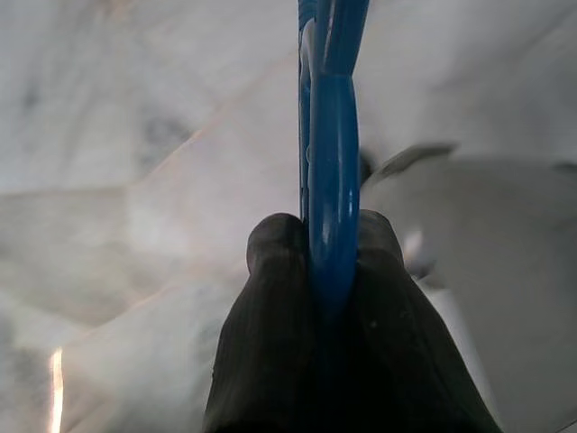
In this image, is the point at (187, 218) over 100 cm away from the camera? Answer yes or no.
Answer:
no
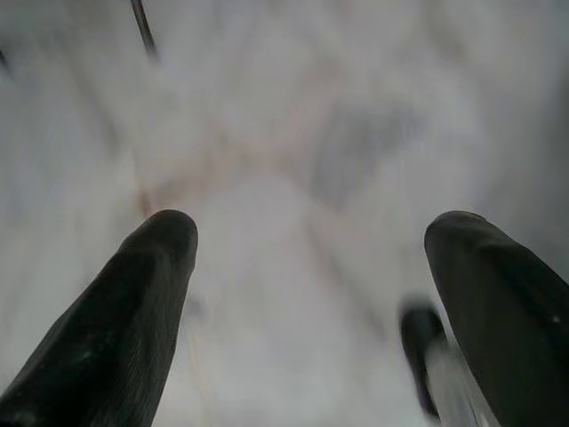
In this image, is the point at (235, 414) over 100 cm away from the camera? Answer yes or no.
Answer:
no
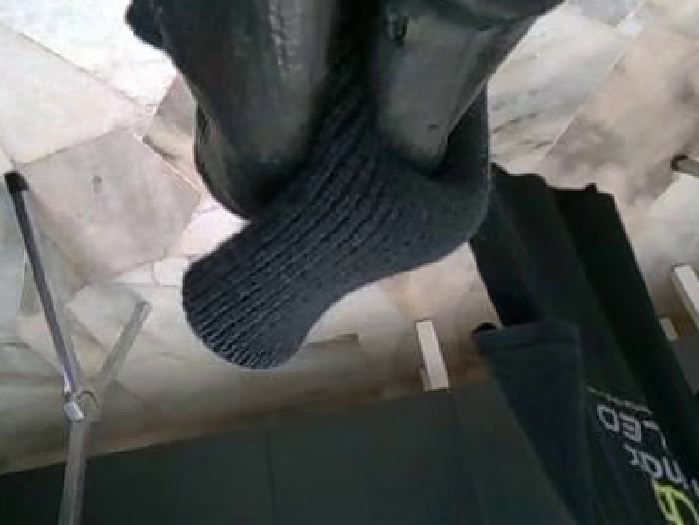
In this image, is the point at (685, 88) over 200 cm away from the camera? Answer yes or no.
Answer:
no
